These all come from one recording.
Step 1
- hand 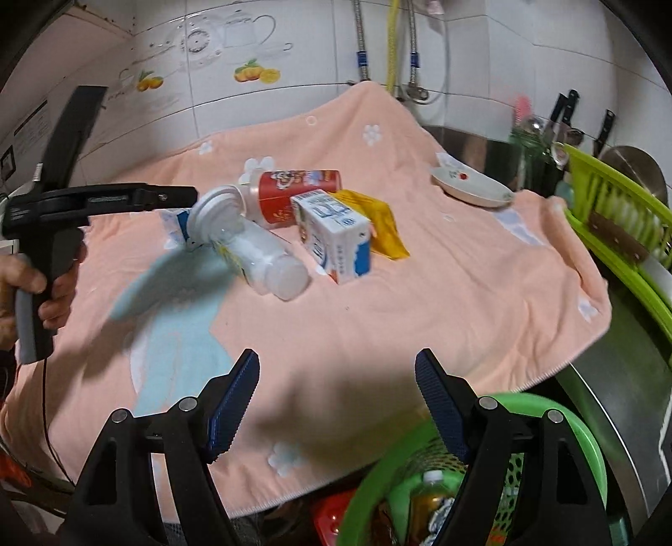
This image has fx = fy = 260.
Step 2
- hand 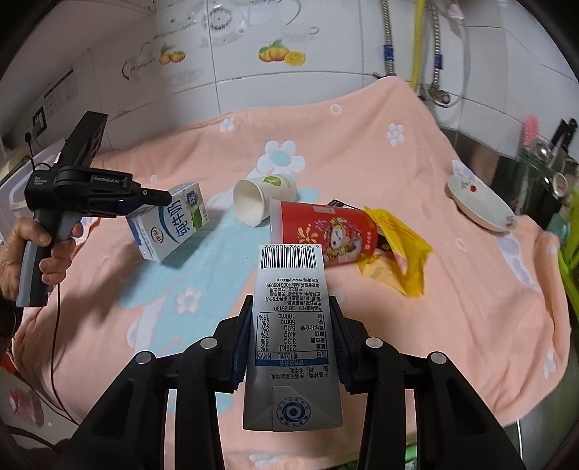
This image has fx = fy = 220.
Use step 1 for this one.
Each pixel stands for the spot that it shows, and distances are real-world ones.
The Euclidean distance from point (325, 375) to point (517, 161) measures 0.637 meters.
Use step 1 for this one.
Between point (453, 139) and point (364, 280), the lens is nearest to point (364, 280).
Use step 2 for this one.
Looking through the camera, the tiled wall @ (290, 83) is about 0.383 meters away.
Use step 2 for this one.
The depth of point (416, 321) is 0.195 meters.
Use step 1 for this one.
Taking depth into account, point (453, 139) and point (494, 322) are 0.600 meters apart.
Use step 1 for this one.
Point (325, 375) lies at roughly 0.188 meters from the camera.
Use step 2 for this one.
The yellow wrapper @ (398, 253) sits 0.193 meters from the camera.
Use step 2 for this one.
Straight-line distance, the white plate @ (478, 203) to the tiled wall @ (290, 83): 0.480 meters.
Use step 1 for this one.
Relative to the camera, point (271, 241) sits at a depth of 0.258 meters.
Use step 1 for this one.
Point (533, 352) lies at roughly 0.204 meters from the camera.
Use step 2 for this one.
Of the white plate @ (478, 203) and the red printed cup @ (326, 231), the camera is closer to the red printed cup.
